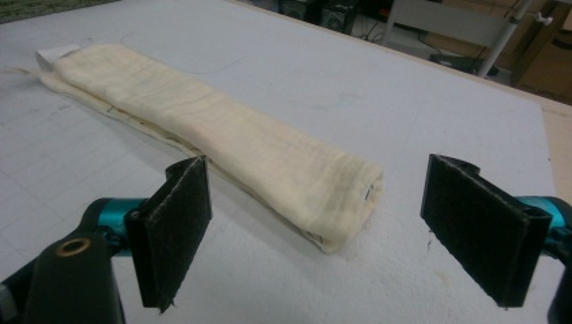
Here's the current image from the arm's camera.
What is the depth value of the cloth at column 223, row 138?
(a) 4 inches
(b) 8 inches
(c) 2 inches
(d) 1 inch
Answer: (b)
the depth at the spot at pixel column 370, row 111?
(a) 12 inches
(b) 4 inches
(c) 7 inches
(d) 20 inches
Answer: (a)
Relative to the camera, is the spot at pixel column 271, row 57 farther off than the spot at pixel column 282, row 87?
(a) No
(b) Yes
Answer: (b)
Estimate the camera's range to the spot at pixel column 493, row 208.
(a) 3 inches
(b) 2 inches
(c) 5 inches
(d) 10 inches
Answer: (a)
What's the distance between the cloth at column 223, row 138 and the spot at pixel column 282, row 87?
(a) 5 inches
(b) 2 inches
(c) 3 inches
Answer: (a)
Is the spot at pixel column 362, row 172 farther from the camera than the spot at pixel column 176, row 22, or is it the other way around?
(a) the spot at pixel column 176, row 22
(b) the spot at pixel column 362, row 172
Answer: (a)
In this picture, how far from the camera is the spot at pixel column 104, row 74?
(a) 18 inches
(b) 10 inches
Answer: (b)
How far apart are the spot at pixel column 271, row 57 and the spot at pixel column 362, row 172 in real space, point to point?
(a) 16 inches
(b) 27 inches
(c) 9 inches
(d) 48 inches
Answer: (c)
